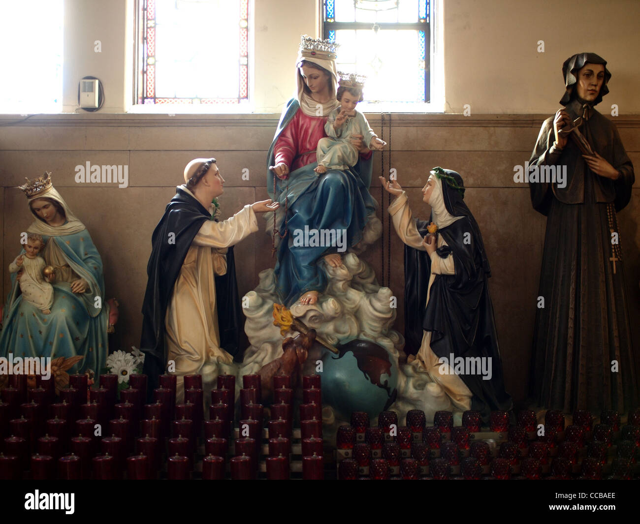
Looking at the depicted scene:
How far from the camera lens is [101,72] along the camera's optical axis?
24.5 ft

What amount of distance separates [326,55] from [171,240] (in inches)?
79.2

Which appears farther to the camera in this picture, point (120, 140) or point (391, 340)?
point (120, 140)

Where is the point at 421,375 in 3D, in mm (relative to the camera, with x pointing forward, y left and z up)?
(6023, -782, -879)

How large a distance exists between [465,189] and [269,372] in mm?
2632

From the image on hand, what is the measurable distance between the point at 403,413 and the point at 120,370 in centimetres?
237

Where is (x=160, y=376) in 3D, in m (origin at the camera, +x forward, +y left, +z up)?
(5.68, 1.16, -0.84)

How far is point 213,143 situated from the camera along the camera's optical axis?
24.1 ft

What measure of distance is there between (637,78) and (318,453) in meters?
4.95

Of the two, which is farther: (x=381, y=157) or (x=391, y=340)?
(x=381, y=157)

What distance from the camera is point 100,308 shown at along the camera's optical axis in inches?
256

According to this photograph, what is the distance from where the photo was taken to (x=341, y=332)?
19.7 ft

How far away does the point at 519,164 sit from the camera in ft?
24.1

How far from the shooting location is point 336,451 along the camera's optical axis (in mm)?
5266

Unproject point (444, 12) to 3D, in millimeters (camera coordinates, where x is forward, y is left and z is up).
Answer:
(7477, -1197, 2394)

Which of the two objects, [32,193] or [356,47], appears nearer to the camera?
[32,193]

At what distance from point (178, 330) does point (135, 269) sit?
1435 mm

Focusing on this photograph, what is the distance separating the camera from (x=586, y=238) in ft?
20.7

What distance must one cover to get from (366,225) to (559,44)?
274 cm

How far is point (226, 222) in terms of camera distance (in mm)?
6250

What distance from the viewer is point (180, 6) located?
25.7ft
